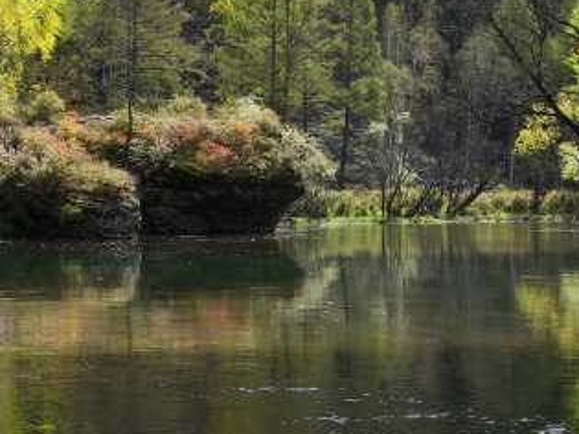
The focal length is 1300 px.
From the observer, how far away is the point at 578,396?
13.6m

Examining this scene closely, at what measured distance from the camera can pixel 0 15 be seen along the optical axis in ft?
119

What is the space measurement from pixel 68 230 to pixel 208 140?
8.03 m

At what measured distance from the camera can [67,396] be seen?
13.6 metres

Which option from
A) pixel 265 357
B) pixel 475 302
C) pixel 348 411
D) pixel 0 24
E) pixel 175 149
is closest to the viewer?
pixel 348 411

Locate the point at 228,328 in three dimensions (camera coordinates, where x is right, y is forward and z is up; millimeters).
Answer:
(-925, 19828, -1692)

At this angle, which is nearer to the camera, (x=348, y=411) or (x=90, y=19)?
(x=348, y=411)

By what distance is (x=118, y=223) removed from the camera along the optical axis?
49.1 metres

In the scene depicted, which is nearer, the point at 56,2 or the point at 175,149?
the point at 56,2

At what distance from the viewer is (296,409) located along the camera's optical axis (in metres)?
12.9

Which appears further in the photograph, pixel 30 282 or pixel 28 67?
pixel 28 67

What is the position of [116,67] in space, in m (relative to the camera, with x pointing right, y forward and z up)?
(-10.29, 76.99, 8.92)

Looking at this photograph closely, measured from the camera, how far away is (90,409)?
12.9 m

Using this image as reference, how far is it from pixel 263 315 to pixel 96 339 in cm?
416

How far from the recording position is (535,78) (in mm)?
33020

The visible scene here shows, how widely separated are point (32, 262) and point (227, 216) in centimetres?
1812

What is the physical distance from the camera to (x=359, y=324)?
2040 cm

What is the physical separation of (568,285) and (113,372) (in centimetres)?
1489

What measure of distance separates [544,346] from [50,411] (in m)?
7.52

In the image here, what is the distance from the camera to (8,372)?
15186mm

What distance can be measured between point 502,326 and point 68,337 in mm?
6576

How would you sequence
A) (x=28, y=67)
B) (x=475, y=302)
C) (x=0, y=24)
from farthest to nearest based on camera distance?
(x=28, y=67) > (x=0, y=24) > (x=475, y=302)

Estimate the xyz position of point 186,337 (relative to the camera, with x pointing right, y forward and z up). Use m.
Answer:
(-1.47, 18.58, -1.72)
